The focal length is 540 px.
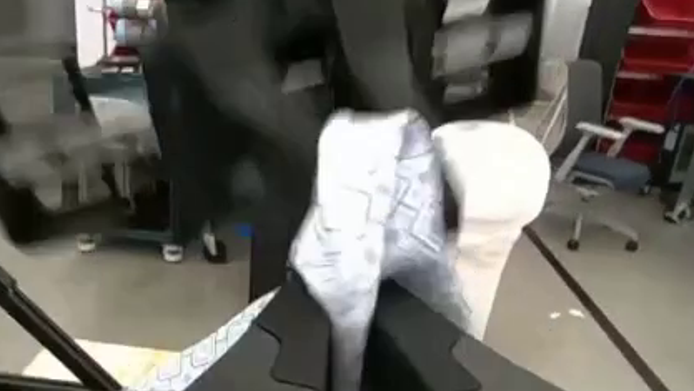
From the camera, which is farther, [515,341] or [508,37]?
[515,341]

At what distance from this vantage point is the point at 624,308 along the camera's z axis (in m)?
2.735

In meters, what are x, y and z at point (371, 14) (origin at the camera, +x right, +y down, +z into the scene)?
(0.006, -0.050, 0.148)

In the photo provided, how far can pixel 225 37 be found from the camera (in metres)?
0.136

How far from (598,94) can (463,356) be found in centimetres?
384.6

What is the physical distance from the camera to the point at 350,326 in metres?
0.084

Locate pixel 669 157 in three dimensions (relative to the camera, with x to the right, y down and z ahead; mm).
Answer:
(2292, -275, 4093)

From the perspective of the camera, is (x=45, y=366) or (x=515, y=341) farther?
(x=515, y=341)

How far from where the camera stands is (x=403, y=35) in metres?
0.147

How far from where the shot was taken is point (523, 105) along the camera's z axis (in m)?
0.204

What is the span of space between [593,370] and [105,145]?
2421 millimetres

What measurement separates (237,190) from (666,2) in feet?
15.972

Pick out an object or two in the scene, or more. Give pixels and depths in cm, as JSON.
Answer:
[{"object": "white patterned cloth", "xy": [373, 220], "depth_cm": 8.8}]

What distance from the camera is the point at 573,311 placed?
2656 mm

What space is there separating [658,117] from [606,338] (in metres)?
2.288

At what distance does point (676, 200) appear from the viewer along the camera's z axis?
13.281 feet

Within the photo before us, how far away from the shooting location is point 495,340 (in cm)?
235.1
